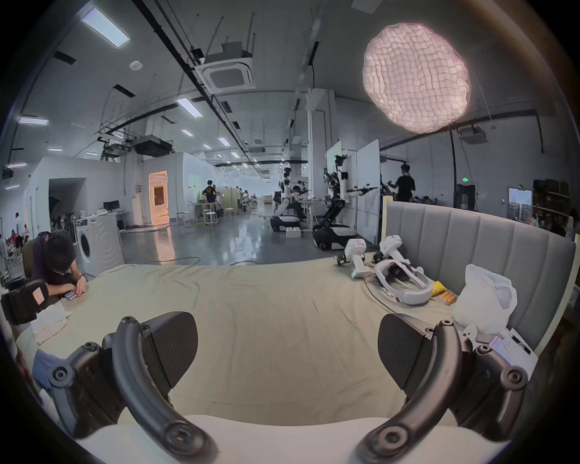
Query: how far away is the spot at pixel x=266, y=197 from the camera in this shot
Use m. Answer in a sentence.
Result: The spot at pixel x=266, y=197 lies at roughly 6.70 m from the camera.
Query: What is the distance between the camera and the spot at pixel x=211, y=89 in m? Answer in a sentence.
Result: In this image, the depth of the spot at pixel x=211, y=89 is roughly 2.49 m.
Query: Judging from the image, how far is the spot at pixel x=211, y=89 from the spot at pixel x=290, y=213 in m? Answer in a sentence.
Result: The distance from the spot at pixel x=211, y=89 to the spot at pixel x=290, y=213 is 3.60 m.
